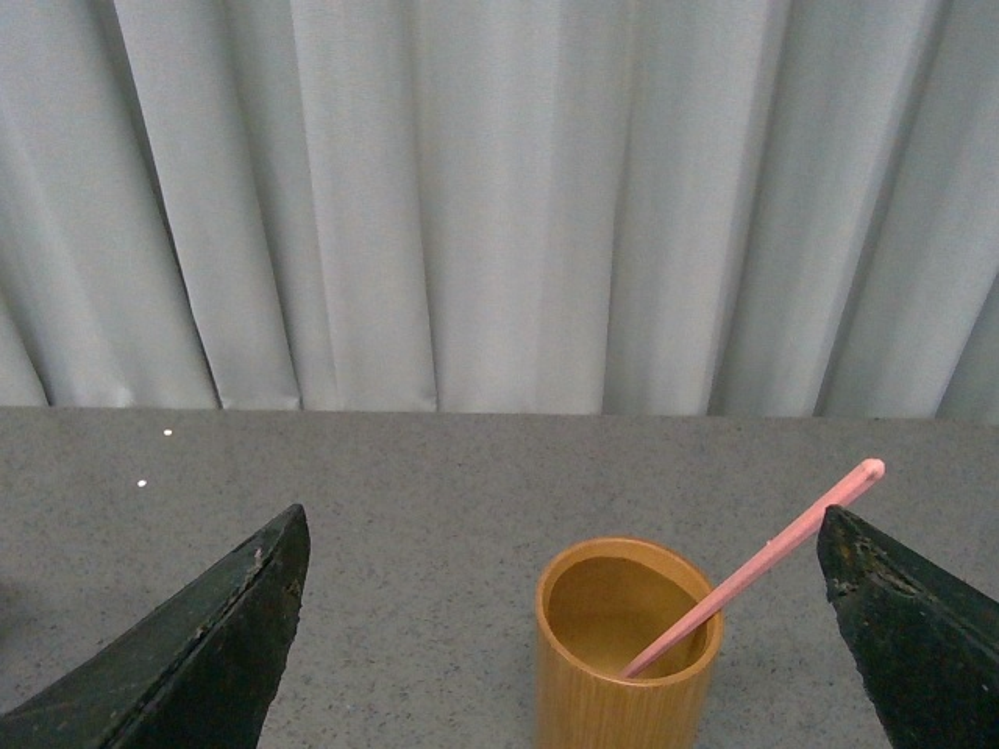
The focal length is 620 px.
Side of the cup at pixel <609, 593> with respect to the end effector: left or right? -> right
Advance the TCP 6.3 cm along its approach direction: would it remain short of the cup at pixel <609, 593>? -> yes
